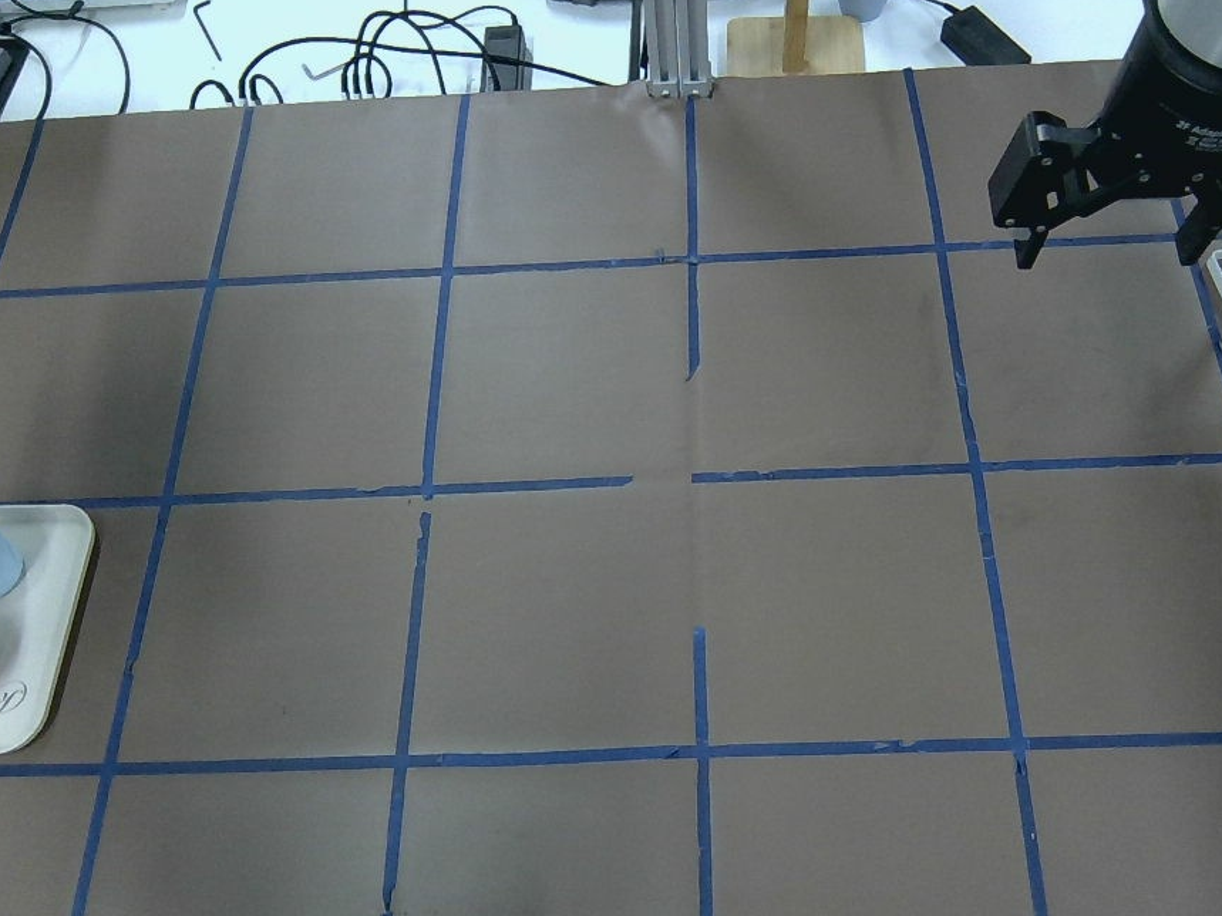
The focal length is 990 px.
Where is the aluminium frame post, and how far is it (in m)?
(677, 57), 1.019 m
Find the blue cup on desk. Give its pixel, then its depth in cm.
(864, 2), 117.7 cm
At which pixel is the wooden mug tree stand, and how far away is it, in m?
(795, 43), 1.146 m
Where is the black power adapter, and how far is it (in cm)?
(968, 33), 116.2 cm
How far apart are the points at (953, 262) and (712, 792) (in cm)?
54.9
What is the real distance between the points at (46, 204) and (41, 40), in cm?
38.7
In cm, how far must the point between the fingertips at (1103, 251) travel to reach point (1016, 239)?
6.0
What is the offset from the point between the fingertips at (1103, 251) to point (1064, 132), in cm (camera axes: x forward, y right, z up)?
-9.0, -5.8, 3.5
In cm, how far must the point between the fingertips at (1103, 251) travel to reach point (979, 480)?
32.3
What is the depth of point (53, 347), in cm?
98.4
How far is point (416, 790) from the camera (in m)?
0.79
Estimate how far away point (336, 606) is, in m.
0.85
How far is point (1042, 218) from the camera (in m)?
0.53
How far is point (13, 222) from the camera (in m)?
1.05
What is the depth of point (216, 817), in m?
0.78
